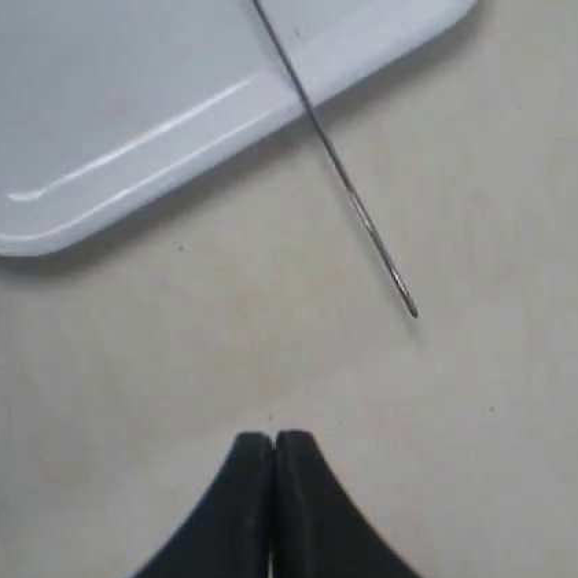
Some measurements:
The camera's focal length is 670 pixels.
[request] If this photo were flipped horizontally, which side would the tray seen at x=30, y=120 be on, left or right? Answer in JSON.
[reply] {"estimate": "right"}
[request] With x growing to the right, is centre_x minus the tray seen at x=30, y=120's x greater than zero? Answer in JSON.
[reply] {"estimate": "yes"}
